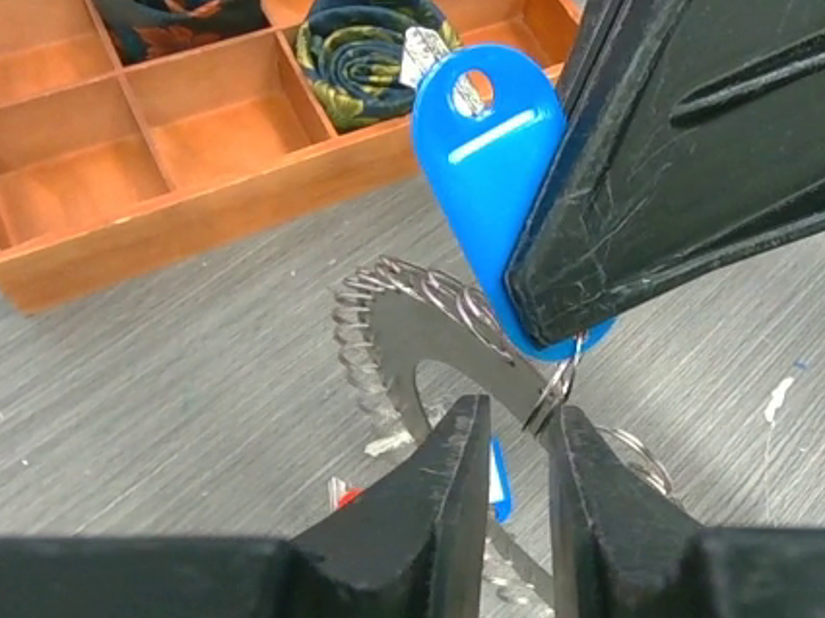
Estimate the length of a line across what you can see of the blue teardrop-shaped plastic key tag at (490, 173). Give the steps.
Actual size ≈ 3.8 cm
Edge pixels: (484, 45), (498, 318)
Size in pixels = √((498 − 484)² + (318 − 45)²) = 273 px
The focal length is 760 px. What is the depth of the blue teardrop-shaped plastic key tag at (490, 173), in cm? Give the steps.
Depth = focal length × actual size / size in pixels = 760 × 3.8 / 273 = 10.6 cm
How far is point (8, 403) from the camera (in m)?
0.357
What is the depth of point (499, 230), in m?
0.107
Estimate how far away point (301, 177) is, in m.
0.396
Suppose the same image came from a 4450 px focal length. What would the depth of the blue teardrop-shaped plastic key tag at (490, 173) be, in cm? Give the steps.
Depth = focal length × actual size / size in pixels = 4450 × 3.8 / 273 = 61.9 cm
